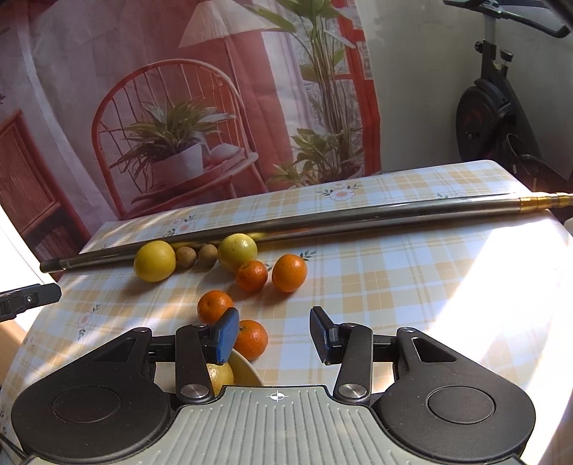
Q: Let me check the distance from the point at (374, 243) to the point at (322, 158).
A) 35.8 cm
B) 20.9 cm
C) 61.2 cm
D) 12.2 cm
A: C)
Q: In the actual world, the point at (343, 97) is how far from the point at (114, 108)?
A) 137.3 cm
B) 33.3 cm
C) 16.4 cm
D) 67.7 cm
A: D)
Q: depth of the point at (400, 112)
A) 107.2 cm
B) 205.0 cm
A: A)
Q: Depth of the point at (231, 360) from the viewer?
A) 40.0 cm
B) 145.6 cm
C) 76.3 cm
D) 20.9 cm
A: D)
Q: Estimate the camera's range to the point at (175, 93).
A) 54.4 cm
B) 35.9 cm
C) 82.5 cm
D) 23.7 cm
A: A)
